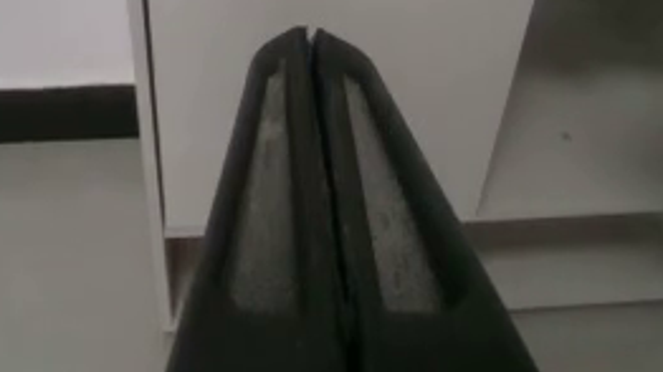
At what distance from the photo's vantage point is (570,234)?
0.851 meters

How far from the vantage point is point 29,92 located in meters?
0.834

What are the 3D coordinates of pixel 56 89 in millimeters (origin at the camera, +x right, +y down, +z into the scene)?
(-291, -101, 838)

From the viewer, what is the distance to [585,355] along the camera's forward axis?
787mm

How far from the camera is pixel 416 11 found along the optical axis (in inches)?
20.05

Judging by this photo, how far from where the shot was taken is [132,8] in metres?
0.461

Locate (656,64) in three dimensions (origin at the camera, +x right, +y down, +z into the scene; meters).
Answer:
(0.320, -0.123, 0.846)

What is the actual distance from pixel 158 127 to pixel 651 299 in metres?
0.531

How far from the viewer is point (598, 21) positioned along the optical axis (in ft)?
2.870

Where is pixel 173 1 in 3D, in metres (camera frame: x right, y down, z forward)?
(-0.094, -0.108, 0.468)

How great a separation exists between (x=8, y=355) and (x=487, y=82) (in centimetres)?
47.9

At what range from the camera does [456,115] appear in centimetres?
58.0

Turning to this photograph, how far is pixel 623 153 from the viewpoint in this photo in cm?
76.1

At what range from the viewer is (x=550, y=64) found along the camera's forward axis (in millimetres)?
831
